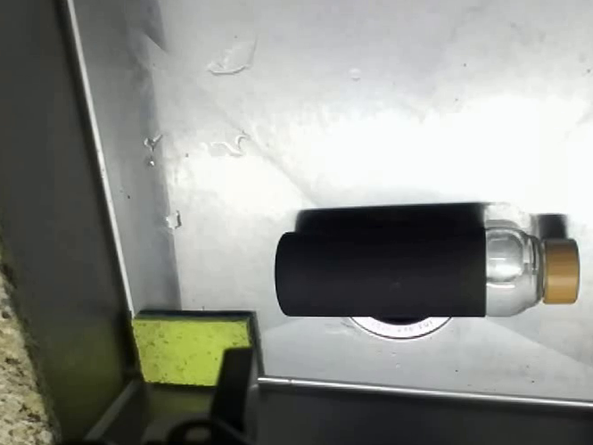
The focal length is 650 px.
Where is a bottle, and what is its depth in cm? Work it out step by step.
Position in the image: (382, 275)
Endpoints: (275, 270), (578, 257)
Span in pixels = √((578 − 275)² + (270 − 257)²) = 303 px
Physical span ≈ 23.4 cm
Depth = focal length × physical span / span in pixels = 650 × 23.4 / 303 = 50.2 cm
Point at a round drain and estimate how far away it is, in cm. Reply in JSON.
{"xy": [403, 330], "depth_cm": 61.1}
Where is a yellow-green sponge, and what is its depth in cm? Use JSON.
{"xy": [191, 350], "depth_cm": 66.1}
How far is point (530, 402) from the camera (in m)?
0.619
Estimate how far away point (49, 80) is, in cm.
51.1
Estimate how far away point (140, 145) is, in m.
0.572
